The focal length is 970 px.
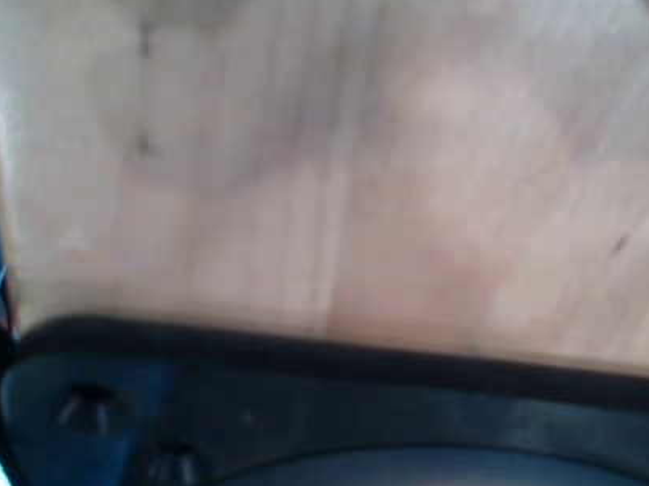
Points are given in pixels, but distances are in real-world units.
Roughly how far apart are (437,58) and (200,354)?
0.057 meters

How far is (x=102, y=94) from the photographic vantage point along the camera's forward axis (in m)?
0.114

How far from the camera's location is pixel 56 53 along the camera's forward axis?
0.361 ft

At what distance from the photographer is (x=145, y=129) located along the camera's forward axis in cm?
11.7

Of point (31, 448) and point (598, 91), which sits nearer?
point (598, 91)

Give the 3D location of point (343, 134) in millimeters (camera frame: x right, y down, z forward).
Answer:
(2, -13, 115)

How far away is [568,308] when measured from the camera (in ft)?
0.439

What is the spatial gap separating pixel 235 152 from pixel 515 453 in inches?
2.36

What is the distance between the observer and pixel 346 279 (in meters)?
0.132

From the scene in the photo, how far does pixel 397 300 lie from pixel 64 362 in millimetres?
48

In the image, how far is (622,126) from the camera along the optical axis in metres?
0.112

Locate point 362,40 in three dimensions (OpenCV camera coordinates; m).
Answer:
(0.004, -0.022, 0.106)

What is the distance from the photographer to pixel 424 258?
0.423ft

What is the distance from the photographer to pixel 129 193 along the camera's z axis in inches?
4.88

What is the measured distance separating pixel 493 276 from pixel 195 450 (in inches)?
2.15

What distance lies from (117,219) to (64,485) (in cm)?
5.6

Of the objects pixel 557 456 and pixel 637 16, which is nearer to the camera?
pixel 637 16

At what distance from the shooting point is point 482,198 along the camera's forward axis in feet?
0.396

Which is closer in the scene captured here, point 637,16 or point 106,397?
point 637,16

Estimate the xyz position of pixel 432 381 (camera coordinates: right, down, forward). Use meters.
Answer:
(0.016, 0.020, 0.140)

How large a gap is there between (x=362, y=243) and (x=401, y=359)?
23 mm
